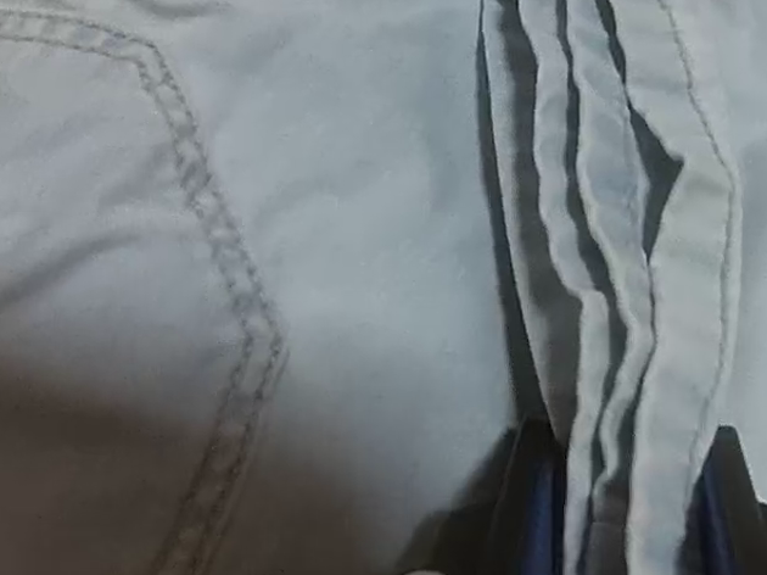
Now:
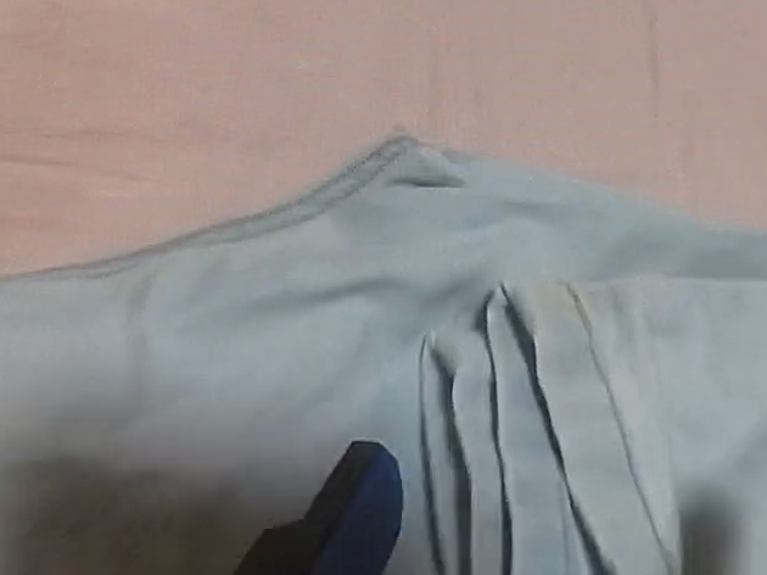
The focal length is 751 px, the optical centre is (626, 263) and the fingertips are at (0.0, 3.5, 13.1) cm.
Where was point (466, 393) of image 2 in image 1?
[533, 1]
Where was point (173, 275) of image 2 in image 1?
out of view
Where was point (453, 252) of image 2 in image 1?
out of view
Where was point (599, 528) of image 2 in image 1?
[658, 130]
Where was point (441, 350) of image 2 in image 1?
out of view
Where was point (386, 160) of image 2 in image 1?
out of view
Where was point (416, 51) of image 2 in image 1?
out of view
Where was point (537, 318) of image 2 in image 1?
out of view
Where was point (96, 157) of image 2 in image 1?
out of view
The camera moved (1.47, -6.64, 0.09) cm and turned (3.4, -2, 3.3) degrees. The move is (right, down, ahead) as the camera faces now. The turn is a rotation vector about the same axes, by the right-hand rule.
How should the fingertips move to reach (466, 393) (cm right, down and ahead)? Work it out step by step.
Match in image 1: (533, 1)
Lens distortion: small
Without the rotation = (533, 1) rotated by (-3.4, 2, -3.3) degrees = (548, 56)
Shift in y = 56 - 393 = -337 px
Pixels from centre = 56 - 263 = -207 px
Depth = (focal length × move down - pixels from centre × move ahead) / shift = (751 × (-6.64) - (-207) × 0.09) / (-337) = (-4986.64 - (-18.63)) / (-337) = -4968.01 / (-337) = 14.7 cm
Right of the camera = (x - centre x) × depth / focal length = (466 - 626) × 14.7 / 751 = -3.1 cm
Down from the camera = (y - centre y) × depth / focal length = (393 - 263) × 14.7 / 751 = 2.5 cm
Offset = (right, down, depth) - fingertips = (-3.1, 2.5, 14.7) - (0.0, 3.5, 13.1) = (-3.1, -1.0, 1.6) cm
If I closed now, would that point be between the fingertips? no
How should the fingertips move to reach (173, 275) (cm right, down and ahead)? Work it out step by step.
Match in image 1: out of view, so can't triangulate
Depth ≈ 12.5 cm
Right of the camera ≈ -8.7 cm
Down from the camera ≈ 0.2 cm
Offset = (right, down, depth) - fingertips = (-8.7, 0.2, 12.5) - (0.0, 3.5, 13.1) = (-8.7, -3.3, -0.6) cm
If I closed now, would that point be between the fingertips? no
